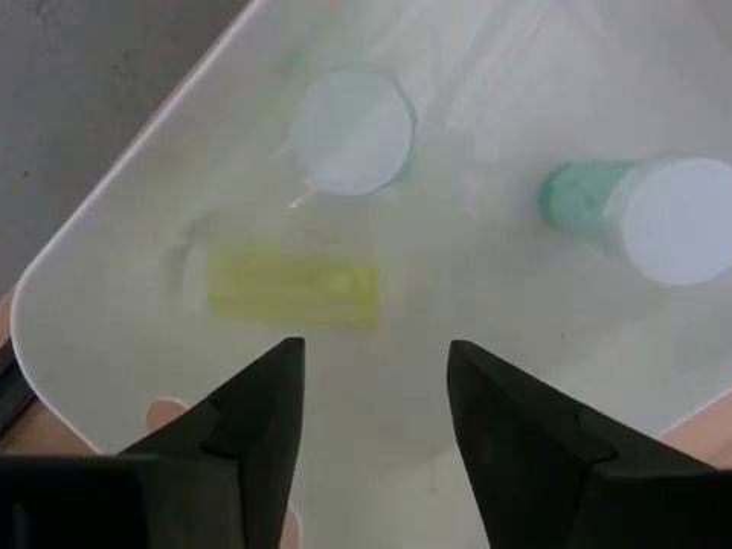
Based on this wrist cam shot, is the white plastic bin at [548, 83] left of where the TCP is now?
A) No
B) Yes
Answer: A)
Which way in the onboard image, up or down, gets the tool pointing at the round white cap at [687, 215]?
A) down
B) up
Answer: B)
Is the gripper currently to the right of the round white cap at [687, 215], so that it must move left?
A) No
B) Yes
Answer: A)
What distance along the pointing axis separates the jaws from the white plastic bin at [548, 83]?
A) 7.1 cm
B) 11.8 cm
Answer: A)
